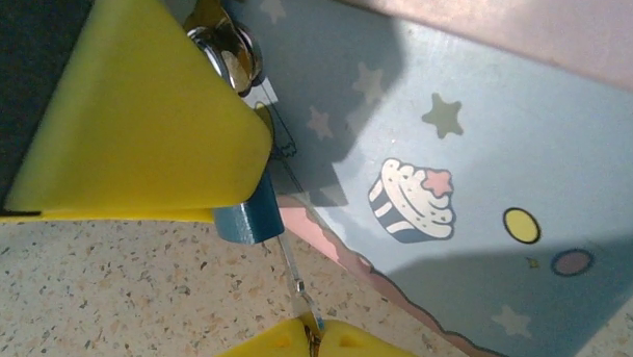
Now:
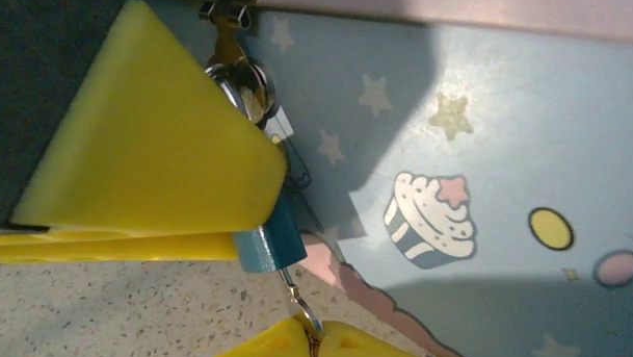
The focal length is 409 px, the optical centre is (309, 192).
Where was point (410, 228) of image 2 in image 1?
moved
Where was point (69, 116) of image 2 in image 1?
moved
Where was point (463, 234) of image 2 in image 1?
moved
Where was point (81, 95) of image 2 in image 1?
moved
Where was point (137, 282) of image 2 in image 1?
hidden
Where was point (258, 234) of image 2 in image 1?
moved
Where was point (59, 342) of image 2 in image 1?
out of view
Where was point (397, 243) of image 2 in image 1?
moved
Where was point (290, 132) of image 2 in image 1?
moved
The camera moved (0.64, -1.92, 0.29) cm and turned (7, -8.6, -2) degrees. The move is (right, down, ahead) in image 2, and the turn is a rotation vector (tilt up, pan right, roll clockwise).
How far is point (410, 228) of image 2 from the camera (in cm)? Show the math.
In image 1: it moved, so can't triangulate
Depth ≈ 7.2 cm
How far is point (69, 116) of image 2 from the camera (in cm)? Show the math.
In image 1: it moved, so can't triangulate
Depth ≈ 5.0 cm
